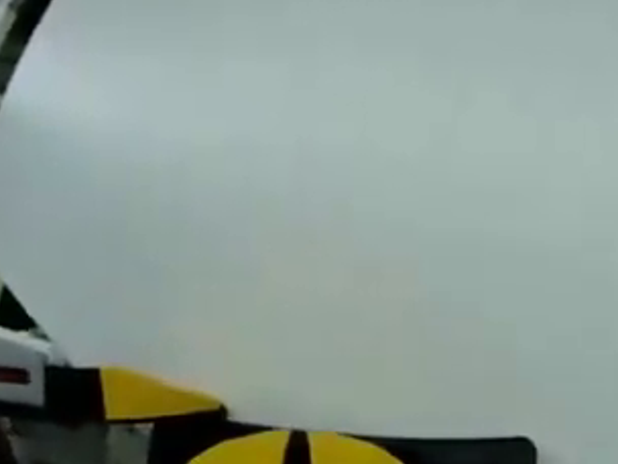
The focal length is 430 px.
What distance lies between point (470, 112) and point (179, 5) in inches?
9.91

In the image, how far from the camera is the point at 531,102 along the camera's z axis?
0.419 feet

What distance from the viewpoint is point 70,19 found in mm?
492

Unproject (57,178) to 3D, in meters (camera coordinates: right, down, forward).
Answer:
(-0.222, -0.047, 0.333)

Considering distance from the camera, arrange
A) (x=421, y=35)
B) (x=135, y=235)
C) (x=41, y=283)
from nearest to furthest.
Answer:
(x=421, y=35) < (x=135, y=235) < (x=41, y=283)

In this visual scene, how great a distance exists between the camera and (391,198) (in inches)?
5.90

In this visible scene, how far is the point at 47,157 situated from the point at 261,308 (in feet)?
1.072

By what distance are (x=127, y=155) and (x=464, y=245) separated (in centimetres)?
22.2

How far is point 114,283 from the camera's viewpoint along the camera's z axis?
23.4cm

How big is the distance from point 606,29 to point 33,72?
2.278 ft

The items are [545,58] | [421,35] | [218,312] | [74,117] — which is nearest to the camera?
[545,58]

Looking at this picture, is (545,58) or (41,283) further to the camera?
(41,283)

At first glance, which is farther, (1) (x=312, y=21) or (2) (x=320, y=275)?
(1) (x=312, y=21)

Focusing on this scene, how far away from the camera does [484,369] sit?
117 mm

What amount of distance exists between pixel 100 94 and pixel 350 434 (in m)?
0.327

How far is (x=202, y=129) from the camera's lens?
0.222 metres

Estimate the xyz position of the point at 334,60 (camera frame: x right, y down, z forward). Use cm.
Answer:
(1.2, -7.7, 18.2)

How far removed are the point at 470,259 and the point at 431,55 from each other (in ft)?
0.267

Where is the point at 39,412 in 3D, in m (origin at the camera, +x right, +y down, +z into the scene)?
(-0.077, 0.053, 0.099)

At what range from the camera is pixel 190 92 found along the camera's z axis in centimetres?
23.9

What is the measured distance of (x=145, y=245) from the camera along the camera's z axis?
0.225 meters

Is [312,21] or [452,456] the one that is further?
[312,21]

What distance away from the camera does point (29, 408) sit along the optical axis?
97 mm
